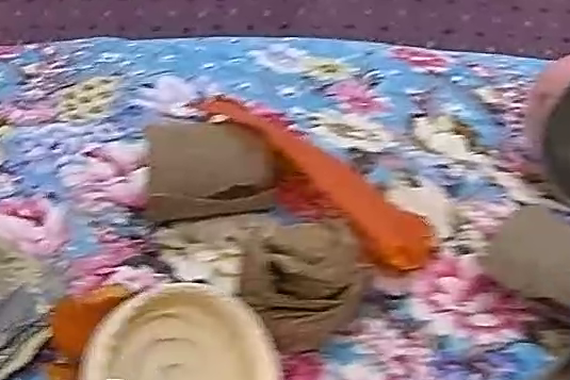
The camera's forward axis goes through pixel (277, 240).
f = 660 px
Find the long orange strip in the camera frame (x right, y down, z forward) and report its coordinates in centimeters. 2.3, -0.5, 26.9
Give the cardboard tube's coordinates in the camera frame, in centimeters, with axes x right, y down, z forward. -3.2, -1.4, 28.9
